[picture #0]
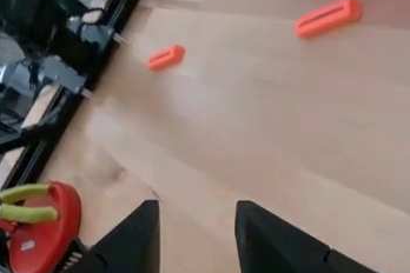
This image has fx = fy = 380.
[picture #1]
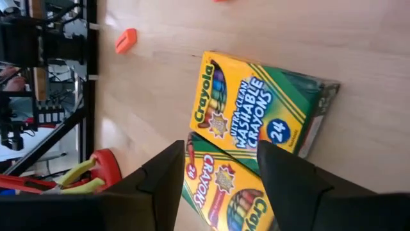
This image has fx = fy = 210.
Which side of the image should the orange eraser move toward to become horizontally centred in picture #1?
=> right
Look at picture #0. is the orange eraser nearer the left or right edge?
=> right
